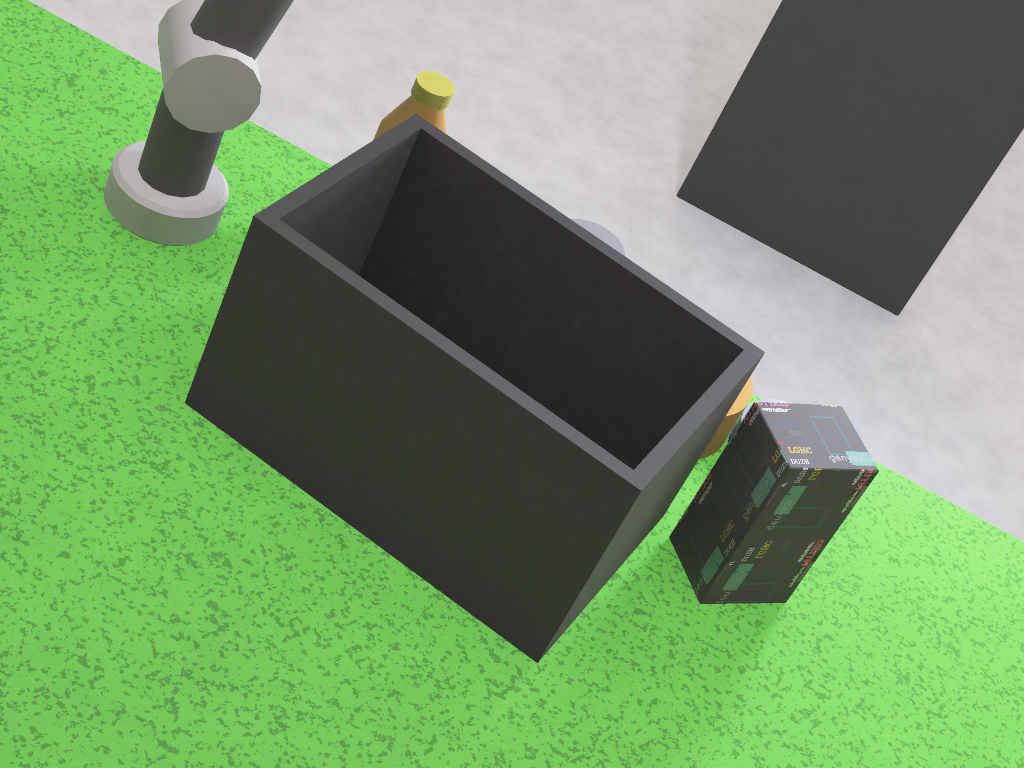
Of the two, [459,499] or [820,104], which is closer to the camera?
[459,499]

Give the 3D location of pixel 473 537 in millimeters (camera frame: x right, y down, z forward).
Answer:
(-25, 99, 1242)

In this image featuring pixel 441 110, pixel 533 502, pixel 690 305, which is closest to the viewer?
pixel 533 502

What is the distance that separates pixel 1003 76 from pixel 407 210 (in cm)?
207.4

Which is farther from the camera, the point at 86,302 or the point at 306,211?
the point at 86,302

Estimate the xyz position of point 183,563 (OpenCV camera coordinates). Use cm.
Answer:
(-20.7, 11.3, 121.3)

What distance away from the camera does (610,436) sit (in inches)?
54.84

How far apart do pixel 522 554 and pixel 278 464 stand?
18.7 centimetres

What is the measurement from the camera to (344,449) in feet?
4.14

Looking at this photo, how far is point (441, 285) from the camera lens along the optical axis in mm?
1407

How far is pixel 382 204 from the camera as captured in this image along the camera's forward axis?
1385mm

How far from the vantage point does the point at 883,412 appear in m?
3.29

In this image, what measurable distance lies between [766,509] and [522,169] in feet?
7.14

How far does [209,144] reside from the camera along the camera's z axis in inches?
54.93

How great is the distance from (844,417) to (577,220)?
10.13 inches

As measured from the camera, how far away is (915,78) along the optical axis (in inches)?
128.80

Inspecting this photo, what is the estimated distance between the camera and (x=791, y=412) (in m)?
1.32

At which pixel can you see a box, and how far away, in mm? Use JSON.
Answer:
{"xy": [772, 503], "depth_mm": 1298}
